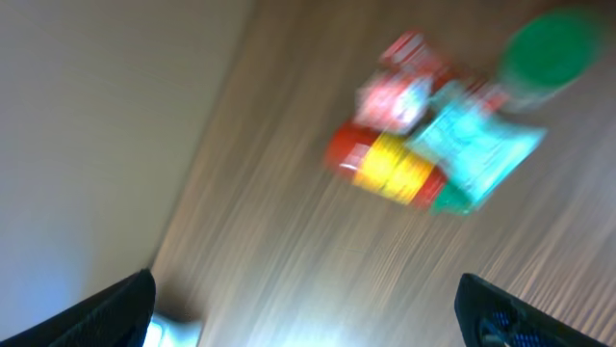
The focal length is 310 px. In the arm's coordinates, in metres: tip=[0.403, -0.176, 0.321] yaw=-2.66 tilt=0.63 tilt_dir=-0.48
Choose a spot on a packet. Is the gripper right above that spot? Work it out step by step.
Packet: at (477, 146)
Spot straight below the gripper: (406, 218)
Gap right in the picture ~ 0.083 m
Gap up in the picture ~ 0.086 m
Picture right, in the arm's axes = (cos(yaw), sin(yaw)) = (cos(-2.66), sin(-2.66)) = (-0.886, -0.463)
Picture up, in the arm's axes = (-sin(yaw), cos(yaw)) = (0.463, -0.886)
Move = gap right * picture right + gap up * picture up = 0.083 * (-0.886, -0.463) + 0.086 * (0.463, -0.886) = (-0.034, -0.115) m
Target = tip + move = (0.403, -0.176) + (-0.034, -0.115) = (0.369, -0.291) m
Length of the move = sqrt((-0.034)**2 + (-0.115)**2) = 0.120 m
Lined up (within 0.02 m)? 0.120 >= 0.02, so no
